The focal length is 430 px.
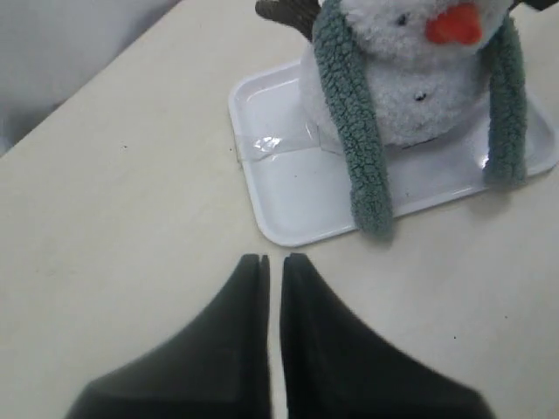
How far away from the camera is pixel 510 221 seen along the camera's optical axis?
1.104ft

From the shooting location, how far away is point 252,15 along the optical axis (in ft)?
1.667

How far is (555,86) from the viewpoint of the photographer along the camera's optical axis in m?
0.382

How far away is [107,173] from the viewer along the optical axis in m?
0.438

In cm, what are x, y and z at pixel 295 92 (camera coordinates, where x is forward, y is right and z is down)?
(44.2, 1.8, -10.0)

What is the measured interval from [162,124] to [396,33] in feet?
0.903

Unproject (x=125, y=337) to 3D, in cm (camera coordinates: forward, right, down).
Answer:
(35.3, -12.4, 12.0)

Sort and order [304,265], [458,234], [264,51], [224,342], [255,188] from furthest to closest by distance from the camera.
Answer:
[264,51] → [255,188] → [458,234] → [304,265] → [224,342]

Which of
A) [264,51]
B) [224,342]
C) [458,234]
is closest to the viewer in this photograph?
[224,342]

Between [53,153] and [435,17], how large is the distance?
1.317 ft

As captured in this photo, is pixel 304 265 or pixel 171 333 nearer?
pixel 304 265

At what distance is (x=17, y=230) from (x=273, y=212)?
257mm

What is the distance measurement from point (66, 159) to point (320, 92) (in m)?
0.297

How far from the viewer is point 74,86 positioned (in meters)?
0.498

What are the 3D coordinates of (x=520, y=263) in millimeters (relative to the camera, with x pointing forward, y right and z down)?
(321, 179, 54)

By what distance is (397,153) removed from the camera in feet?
1.256

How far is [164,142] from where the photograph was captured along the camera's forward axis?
44.2 cm

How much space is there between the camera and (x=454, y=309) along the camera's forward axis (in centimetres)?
31.4

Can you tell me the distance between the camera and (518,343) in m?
0.296

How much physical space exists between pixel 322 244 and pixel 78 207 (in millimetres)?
245

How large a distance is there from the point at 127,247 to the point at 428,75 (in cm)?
28.9

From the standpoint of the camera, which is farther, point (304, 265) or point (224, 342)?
point (304, 265)

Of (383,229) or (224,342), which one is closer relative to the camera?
(224,342)
